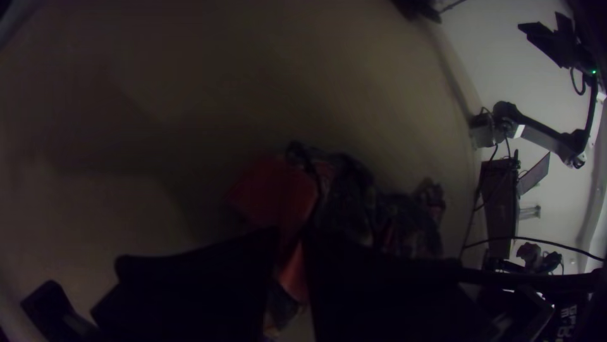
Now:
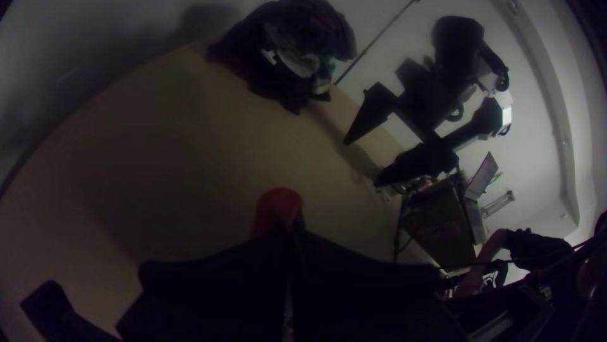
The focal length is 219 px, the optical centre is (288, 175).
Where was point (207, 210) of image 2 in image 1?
[318, 64]
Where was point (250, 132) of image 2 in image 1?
[368, 9]
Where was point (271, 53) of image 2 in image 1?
out of view
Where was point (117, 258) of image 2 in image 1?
[141, 105]
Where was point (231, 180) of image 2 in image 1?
[350, 44]
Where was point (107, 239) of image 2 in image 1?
[131, 72]
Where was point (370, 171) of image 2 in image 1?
[465, 111]
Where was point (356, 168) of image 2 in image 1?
[456, 101]
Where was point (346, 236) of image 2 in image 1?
[449, 168]
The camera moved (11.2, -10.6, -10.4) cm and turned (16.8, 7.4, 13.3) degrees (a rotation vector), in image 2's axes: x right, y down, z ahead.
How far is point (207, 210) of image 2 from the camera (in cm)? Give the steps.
Match in image 1: (318, 64)
Lens distortion: too large to triangulate
Estimated depth ~ 32.7 cm
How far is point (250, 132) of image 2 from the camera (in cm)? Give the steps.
Match in image 1: (368, 9)
Lens distortion: too large to triangulate
Estimated depth ~ 44.0 cm
